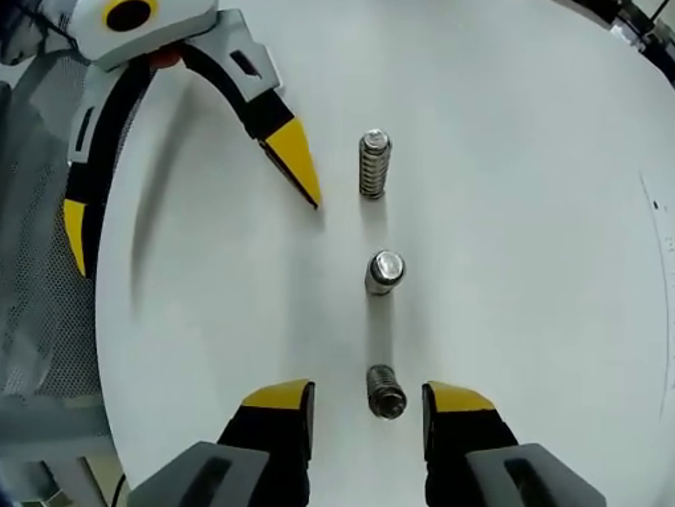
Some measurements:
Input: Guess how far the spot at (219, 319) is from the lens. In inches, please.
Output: 6.6
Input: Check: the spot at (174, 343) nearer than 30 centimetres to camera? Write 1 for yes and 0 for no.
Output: 1
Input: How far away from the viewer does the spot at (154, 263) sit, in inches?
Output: 7.1
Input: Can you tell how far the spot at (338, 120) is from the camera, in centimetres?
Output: 19.4
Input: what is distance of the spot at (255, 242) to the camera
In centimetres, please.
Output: 17.7
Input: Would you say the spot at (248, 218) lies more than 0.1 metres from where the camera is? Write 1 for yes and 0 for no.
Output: 1
